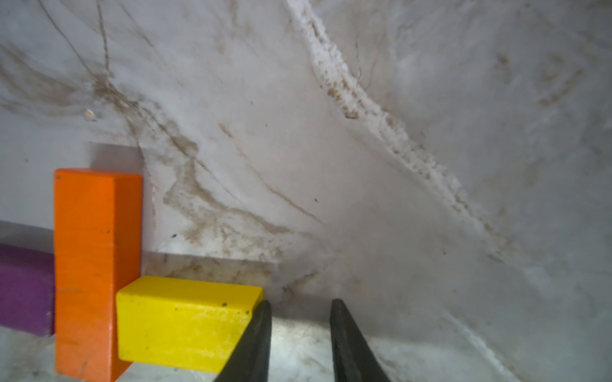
The yellow block at (x=185, y=322) lies at a distance from the surface at (x=277, y=308) of about 0.04 m.
Straight-line distance, the orange block at (x=96, y=264) to the surface at (x=520, y=208): 0.18 m.
The estimated depth of the orange block at (x=96, y=264) from the camera is 0.09 m.
